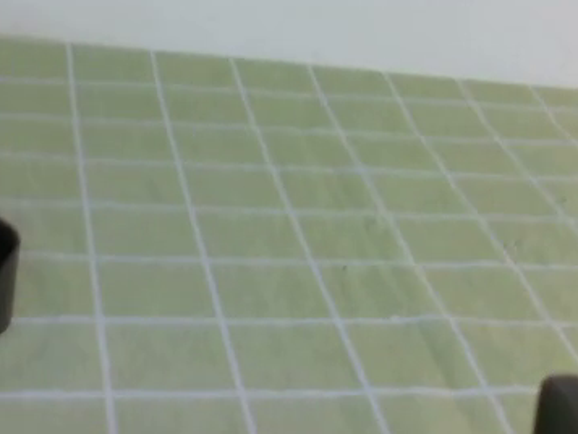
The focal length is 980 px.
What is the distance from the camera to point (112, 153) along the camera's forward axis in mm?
464

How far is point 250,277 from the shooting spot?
1.346 ft

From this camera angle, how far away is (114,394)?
0.339 metres

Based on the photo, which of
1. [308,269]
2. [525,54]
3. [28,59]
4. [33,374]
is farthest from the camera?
[525,54]

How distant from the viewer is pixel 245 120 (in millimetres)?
522

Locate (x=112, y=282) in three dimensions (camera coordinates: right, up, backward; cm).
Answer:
(-7.0, -2.6, -38.6)

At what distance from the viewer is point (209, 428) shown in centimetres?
33.8

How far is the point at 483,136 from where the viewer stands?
570 mm

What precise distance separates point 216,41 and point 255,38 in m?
0.024

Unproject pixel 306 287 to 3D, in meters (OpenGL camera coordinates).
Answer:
(0.007, -0.030, -0.414)

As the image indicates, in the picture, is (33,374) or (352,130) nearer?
(33,374)

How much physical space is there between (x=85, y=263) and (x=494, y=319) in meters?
0.174

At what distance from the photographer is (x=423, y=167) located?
0.523m

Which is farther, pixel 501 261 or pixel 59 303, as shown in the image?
pixel 501 261

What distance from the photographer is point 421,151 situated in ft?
1.766

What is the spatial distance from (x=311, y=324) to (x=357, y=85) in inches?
9.10

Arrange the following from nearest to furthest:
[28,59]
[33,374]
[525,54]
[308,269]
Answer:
[33,374] < [308,269] < [28,59] < [525,54]

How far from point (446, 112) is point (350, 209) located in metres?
0.141

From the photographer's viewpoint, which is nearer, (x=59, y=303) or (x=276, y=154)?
(x=59, y=303)

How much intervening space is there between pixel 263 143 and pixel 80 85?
10.2cm

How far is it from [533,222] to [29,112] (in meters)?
0.256

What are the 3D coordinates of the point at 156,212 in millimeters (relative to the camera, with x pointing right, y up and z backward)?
(-59, 2, -432)

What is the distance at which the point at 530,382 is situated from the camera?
0.399 metres
